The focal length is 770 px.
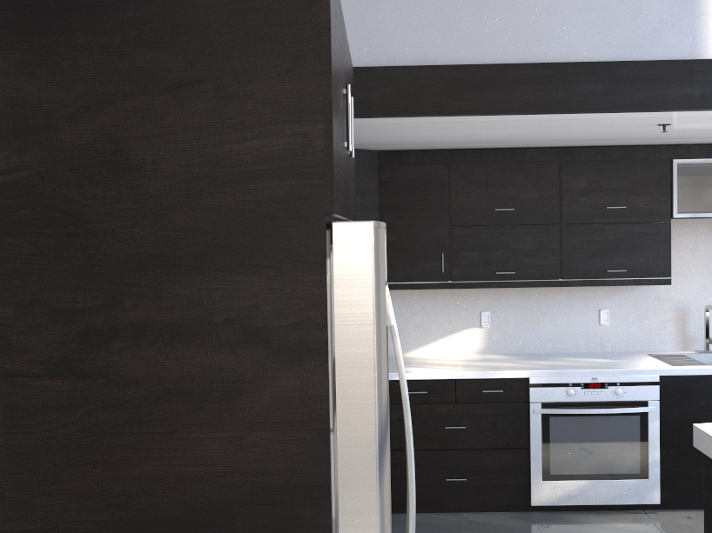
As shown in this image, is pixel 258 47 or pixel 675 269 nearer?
pixel 258 47

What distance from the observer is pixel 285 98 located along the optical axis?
43.9 inches

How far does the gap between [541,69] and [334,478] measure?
2235 mm

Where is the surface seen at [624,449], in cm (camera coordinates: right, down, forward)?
(163, 111, 467)

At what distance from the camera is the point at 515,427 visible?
4.72 meters

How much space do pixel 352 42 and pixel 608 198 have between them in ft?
8.53

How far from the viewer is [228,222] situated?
3.69 feet

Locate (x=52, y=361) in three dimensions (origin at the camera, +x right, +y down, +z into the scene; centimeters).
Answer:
(-44, 14, 114)

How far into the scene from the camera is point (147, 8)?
112 centimetres

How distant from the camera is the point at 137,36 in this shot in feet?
3.67

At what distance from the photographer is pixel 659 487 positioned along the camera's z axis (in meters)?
4.67

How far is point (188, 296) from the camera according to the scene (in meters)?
1.13

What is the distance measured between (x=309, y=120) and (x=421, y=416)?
3.82m

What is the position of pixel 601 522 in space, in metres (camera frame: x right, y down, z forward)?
(1.46, 1.52, 4.57)

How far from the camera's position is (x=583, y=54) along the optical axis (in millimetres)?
2980

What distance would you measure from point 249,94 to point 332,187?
179 millimetres

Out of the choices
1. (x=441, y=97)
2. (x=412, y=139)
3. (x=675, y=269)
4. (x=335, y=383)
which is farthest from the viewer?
(x=675, y=269)

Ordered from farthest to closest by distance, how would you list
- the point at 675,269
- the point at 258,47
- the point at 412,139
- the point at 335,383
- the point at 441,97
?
the point at 675,269
the point at 412,139
the point at 441,97
the point at 335,383
the point at 258,47

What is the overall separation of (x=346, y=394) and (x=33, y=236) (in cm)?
51

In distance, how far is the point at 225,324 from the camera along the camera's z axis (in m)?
1.13

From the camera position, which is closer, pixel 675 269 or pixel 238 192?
pixel 238 192

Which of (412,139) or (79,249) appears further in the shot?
(412,139)

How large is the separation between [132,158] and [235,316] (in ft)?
0.90
